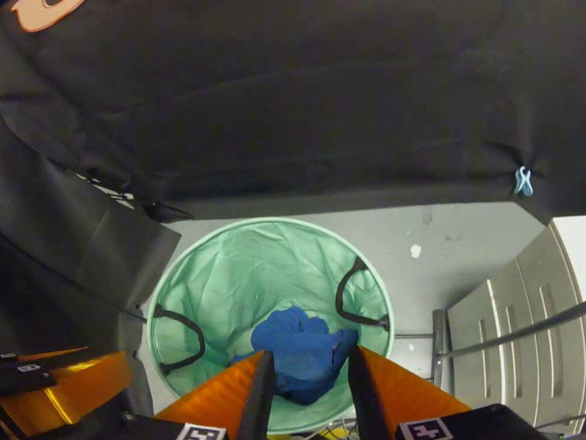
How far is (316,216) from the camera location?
117.6 cm

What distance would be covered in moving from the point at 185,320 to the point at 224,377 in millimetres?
366

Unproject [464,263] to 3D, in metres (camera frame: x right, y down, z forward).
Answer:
(0.646, 0.177, 0.911)

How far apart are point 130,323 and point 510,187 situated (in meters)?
1.616

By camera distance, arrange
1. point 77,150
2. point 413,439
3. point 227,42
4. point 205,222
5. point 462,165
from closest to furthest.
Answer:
point 413,439
point 227,42
point 77,150
point 462,165
point 205,222

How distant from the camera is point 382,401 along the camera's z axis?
8.1cm

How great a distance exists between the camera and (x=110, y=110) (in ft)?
2.031

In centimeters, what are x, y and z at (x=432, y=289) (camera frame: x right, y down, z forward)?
(49.3, 27.1, 88.1)

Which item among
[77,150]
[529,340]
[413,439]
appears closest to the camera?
[413,439]

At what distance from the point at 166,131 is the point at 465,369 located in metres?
1.127

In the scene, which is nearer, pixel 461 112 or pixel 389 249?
pixel 461 112

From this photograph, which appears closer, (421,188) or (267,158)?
(267,158)

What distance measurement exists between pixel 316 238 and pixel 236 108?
476 millimetres

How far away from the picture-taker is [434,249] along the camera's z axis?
0.978m

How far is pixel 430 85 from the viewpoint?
2.132 ft

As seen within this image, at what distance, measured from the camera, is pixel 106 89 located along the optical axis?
0.545 meters

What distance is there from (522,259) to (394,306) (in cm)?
56.2

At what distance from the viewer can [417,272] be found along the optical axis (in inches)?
36.83

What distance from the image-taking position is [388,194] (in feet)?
3.547

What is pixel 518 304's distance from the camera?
368 mm

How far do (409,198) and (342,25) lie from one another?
809 mm

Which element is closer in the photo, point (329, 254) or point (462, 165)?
point (329, 254)

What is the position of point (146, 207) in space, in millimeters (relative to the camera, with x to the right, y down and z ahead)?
(-591, -66, 1029)
